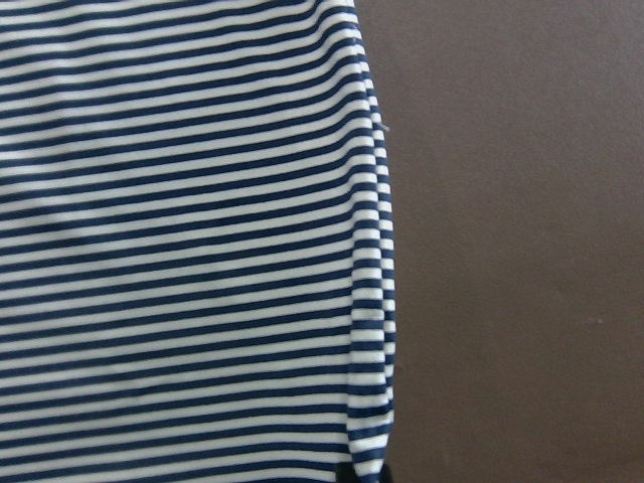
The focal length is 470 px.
Input: I need the actual distance from pixel [521, 446] to pixel [276, 289], not the on-screen one.
Output: 10.5 cm
Input: From where this photo was taken, how far away is pixel [549, 99]?
Output: 17.6 cm
Input: what depth is pixel [276, 289] at
Output: 16.4 cm
Input: In three-dimensional space, how far apart are pixel [479, 441] and pixel [549, 99]?
Output: 13.0 cm
